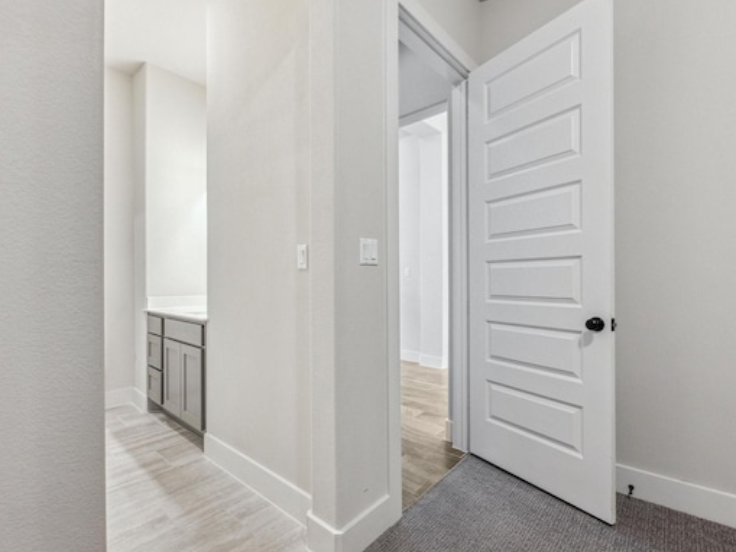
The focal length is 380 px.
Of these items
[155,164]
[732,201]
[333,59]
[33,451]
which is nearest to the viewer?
[33,451]

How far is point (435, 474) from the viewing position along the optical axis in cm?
206

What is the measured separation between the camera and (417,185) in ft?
16.5

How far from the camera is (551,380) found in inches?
73.1

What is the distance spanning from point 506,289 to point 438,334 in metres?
2.67

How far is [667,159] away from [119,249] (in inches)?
152

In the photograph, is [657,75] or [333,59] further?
[657,75]

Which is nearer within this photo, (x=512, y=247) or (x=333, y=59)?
(x=333, y=59)

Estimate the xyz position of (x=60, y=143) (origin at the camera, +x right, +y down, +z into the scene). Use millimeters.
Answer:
(-643, -275, 775)

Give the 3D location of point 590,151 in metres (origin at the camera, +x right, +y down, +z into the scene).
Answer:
(0.97, -0.55, 1.71)

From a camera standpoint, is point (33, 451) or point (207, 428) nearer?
point (33, 451)

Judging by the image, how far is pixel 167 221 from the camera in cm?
323

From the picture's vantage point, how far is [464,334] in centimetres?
235

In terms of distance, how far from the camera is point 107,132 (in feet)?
10.5

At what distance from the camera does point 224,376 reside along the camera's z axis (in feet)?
7.05

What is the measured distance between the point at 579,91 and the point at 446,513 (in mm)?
1999

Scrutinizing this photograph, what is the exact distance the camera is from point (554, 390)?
1841 millimetres

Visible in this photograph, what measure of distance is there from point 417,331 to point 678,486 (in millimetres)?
3290

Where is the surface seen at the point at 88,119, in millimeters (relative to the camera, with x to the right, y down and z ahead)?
(-611, -342, 816)

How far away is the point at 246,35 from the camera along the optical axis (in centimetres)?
202

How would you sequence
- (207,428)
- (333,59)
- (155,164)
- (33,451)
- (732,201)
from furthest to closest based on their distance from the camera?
(155,164), (207,428), (732,201), (333,59), (33,451)

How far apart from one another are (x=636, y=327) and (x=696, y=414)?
436 millimetres

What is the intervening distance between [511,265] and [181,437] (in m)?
2.42
